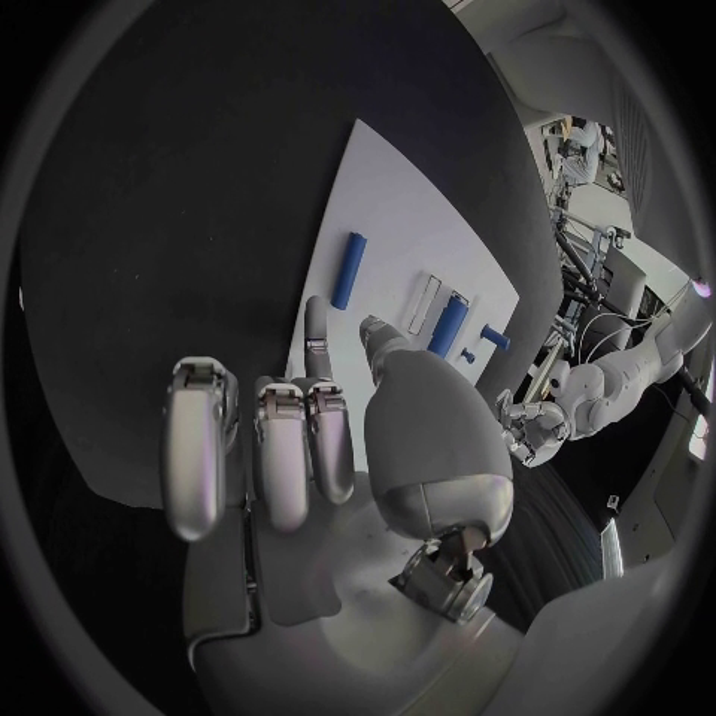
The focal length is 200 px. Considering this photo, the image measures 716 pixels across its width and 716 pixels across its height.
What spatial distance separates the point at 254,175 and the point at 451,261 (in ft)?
0.672

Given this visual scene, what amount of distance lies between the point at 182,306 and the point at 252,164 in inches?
4.09

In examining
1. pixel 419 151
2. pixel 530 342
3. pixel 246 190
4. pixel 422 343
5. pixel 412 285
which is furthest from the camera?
pixel 530 342

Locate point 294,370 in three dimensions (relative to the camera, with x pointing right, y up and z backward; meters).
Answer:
(-0.056, -0.010, -0.188)

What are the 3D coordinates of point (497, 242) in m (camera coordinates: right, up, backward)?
(0.206, 0.131, -0.225)

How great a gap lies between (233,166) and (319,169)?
0.063 meters

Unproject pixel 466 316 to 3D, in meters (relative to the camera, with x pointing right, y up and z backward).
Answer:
(0.158, 0.045, -0.253)

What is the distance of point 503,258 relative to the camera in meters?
0.246

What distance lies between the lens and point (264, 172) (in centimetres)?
11.1

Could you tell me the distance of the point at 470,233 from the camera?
195mm

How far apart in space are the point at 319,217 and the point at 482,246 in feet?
0.677

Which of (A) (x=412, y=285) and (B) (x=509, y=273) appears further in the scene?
(B) (x=509, y=273)

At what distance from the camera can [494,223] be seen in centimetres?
20.8

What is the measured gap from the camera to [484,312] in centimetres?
26.7

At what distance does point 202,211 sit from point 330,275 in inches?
4.31

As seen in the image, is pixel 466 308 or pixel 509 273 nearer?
pixel 466 308

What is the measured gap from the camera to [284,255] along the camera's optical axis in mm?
144

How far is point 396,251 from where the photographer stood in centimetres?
17.3

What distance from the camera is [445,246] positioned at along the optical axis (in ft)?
0.625

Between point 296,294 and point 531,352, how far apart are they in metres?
0.725

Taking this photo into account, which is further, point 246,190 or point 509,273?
point 509,273

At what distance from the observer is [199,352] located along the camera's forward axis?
5.83 inches

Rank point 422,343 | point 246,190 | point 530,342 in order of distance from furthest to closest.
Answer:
point 530,342 > point 422,343 > point 246,190
